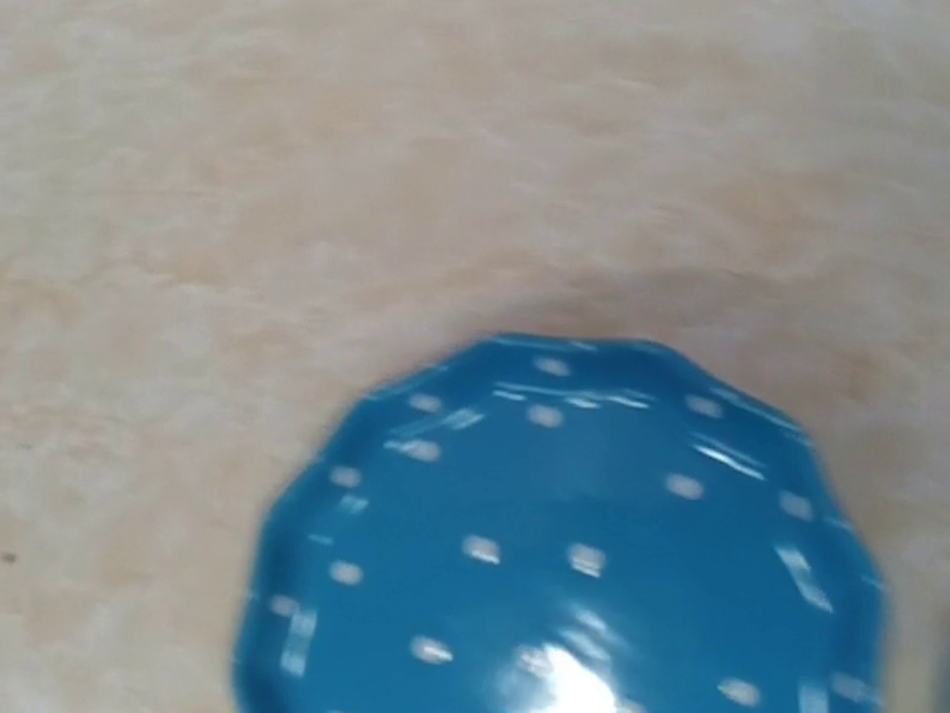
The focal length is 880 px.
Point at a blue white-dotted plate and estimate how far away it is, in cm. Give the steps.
Position in the image: (564, 564)
Endpoints: (256, 561), (871, 561)
Size in pixels = 871 - 256 = 615 px
Physical size ≈ 18.8 cm
Distance = focal length · physical size / size in pixels = 880 · 18.8 / 615 = 26.9 cm
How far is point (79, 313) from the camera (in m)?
0.371
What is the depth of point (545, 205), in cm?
35.2
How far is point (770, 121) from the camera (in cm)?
34.9
